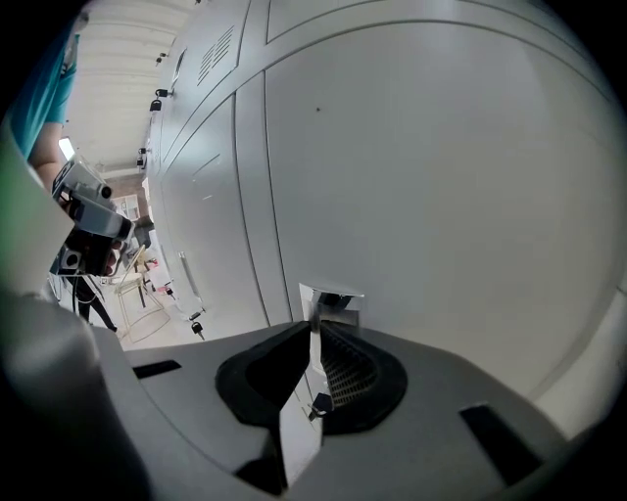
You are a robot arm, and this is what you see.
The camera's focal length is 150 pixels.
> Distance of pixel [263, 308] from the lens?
12.8 cm.
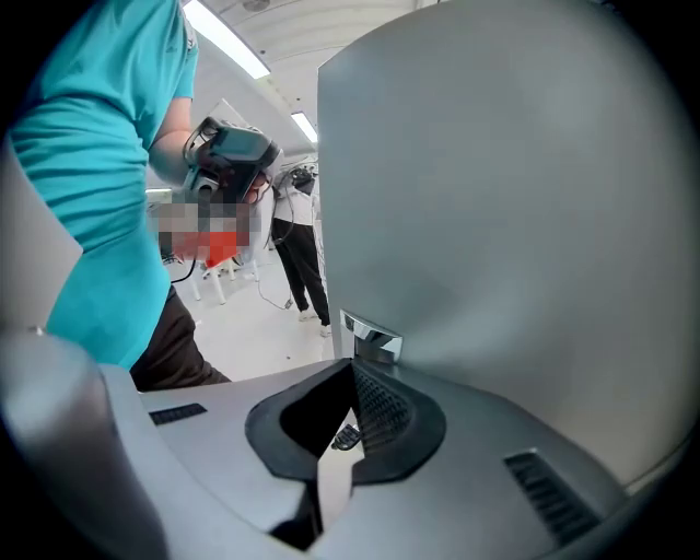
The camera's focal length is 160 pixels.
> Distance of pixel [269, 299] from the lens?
176.4 cm.
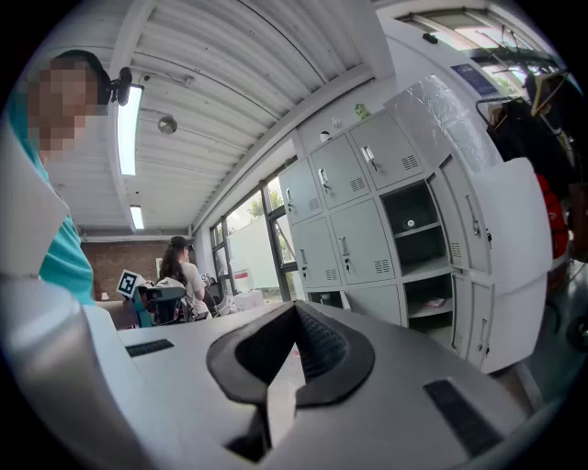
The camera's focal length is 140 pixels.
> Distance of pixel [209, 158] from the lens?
186.1 cm.
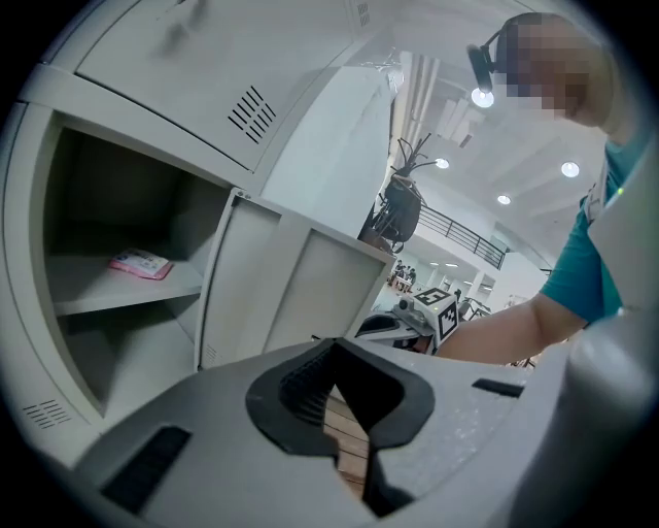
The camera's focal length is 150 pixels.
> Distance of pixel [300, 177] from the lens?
24.2 cm.
